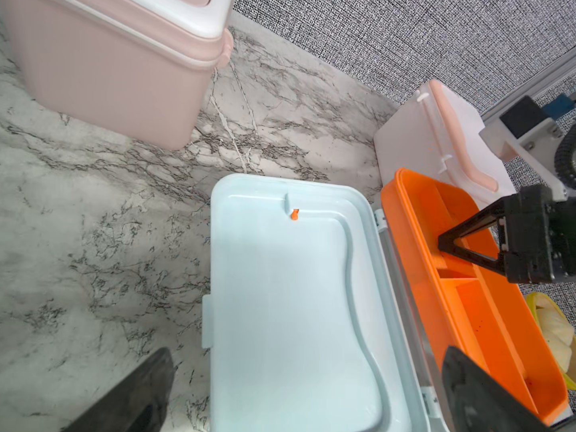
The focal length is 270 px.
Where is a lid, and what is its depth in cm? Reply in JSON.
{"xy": [313, 376], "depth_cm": 19.5}
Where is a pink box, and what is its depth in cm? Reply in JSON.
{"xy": [121, 39], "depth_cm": 21.1}
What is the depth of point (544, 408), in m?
0.24
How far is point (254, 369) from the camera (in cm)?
18.3
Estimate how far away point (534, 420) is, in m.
0.06
